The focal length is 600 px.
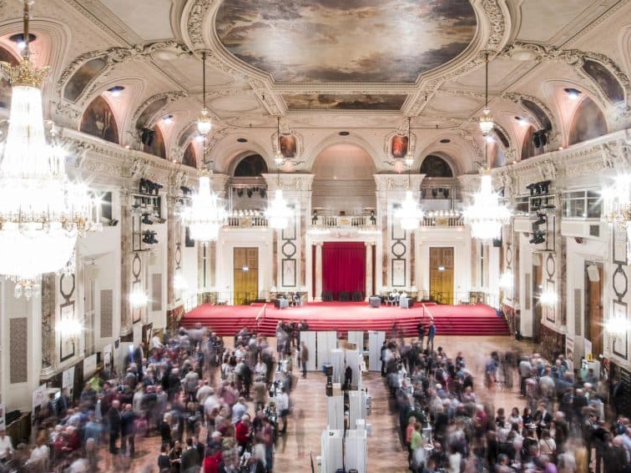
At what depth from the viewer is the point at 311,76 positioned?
52.1 ft

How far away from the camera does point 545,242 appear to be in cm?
1745

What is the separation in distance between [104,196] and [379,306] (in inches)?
463

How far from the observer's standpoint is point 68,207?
195 inches

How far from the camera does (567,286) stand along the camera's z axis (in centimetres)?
1616

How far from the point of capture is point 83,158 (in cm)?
1379

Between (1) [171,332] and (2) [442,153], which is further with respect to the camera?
(2) [442,153]

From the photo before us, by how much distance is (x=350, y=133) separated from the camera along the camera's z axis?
77.0 feet

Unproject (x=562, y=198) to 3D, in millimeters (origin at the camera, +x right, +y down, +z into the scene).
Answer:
(6917, -1077, 16436)

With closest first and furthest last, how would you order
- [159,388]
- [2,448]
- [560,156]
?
[2,448]
[159,388]
[560,156]

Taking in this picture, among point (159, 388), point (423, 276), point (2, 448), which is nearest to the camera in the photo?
point (2, 448)

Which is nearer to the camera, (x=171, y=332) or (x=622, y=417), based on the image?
(x=622, y=417)

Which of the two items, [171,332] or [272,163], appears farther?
[272,163]

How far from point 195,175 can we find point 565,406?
1535 cm

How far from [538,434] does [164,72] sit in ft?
37.2

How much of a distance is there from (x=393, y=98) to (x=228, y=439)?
12.1 meters

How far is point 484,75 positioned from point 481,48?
124 inches

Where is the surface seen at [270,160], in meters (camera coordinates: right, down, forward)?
(-1.76, -3.12, 24.69)

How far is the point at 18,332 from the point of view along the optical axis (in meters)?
11.9

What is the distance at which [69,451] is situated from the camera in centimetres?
962

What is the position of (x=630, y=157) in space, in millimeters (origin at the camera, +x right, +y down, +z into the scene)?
(6617, -1665, 12265)

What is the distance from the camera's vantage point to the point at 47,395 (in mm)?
12282

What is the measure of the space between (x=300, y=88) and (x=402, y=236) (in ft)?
31.4
